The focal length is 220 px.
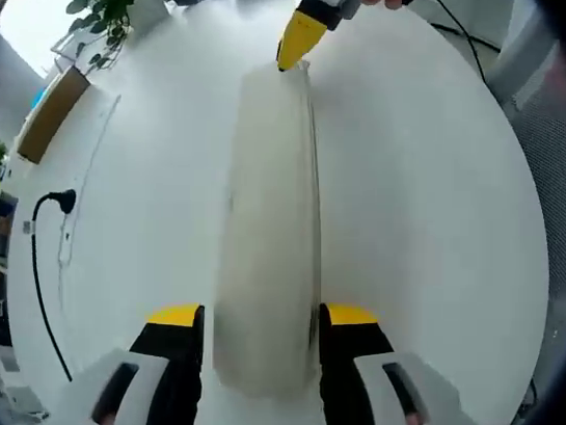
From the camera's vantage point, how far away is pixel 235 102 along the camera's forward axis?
0.635 feet

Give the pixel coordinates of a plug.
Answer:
[69,201]

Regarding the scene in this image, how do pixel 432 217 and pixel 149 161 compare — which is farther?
pixel 149 161

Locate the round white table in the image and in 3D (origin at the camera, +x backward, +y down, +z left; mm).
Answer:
[433,213], at (-132, 2, -109)

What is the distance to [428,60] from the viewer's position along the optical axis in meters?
0.180

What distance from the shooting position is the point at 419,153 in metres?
0.147

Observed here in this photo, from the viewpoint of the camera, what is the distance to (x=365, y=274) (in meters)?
0.129

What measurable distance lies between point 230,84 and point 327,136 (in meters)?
0.128

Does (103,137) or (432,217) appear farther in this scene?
(103,137)

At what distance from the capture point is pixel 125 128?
0.223 m

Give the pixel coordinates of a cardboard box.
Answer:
[49, 114]

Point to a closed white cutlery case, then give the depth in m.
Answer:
(267, 223), 0.115 m

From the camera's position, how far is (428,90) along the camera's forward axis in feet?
0.541

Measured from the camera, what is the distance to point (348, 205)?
0.145 m

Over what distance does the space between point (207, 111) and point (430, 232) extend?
224 mm

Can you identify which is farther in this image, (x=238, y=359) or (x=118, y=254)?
(x=118, y=254)

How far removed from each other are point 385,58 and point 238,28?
0.779 feet

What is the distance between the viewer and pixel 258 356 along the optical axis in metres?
0.095

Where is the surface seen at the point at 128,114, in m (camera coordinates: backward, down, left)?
(-0.233, -0.138, 0.218)

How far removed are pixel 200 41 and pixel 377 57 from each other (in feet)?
0.919

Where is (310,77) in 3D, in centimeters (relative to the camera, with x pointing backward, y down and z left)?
(-18.9, -13.4, -2.9)
